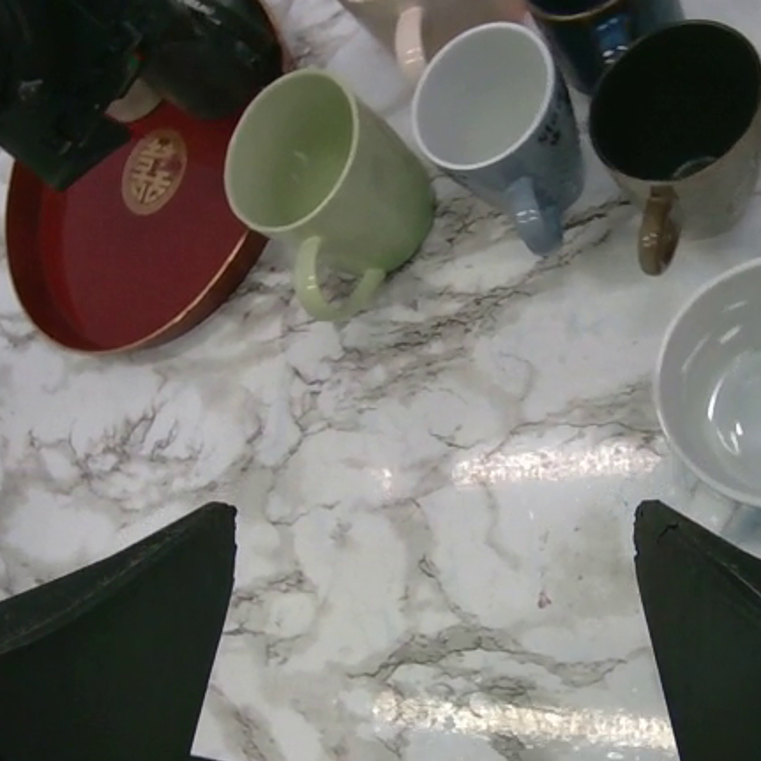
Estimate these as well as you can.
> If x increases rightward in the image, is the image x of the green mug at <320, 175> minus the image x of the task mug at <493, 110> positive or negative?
Negative
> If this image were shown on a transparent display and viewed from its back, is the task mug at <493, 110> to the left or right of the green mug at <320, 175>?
Left
